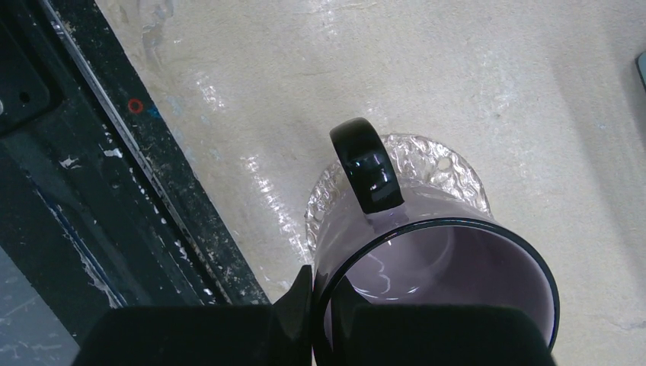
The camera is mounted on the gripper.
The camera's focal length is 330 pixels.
nearer the camera? the purple mug at x=434, y=282 or the black rail at x=114, y=175

Closer: the purple mug

Need to know how long the black handle at x=367, y=164 is before moving on.

Roughly 3.3 centimetres at its longest.

So how far away from us is the black handle at x=367, y=164 in this picture?

10.8 centimetres from the camera.

